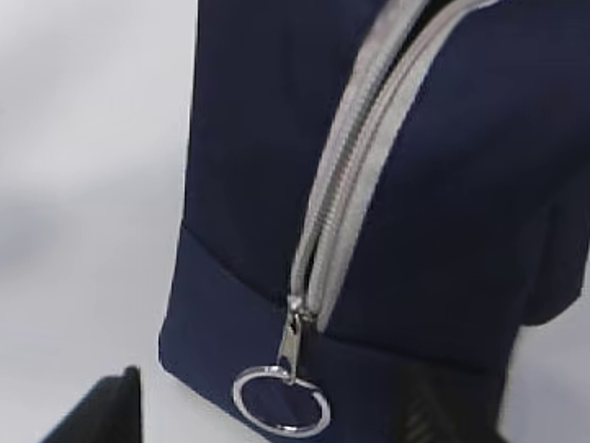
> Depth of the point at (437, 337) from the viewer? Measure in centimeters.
20.4 centimeters
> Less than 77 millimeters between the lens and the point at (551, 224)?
no
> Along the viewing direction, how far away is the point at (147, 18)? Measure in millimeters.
510 millimeters
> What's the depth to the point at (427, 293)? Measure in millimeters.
195 millimeters
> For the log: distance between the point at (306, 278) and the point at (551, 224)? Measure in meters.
0.060 meters
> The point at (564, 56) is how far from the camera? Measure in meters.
0.165 meters
